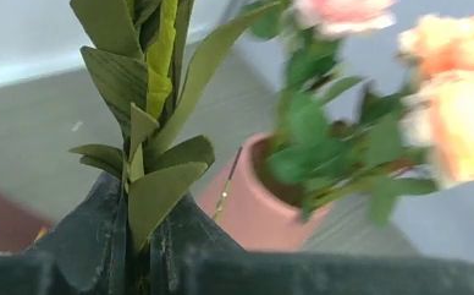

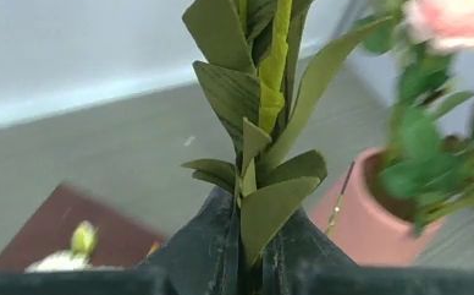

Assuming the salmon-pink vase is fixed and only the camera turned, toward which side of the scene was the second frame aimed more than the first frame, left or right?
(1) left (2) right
1
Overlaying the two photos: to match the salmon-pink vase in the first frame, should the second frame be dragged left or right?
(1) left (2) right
1
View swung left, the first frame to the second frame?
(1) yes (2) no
1
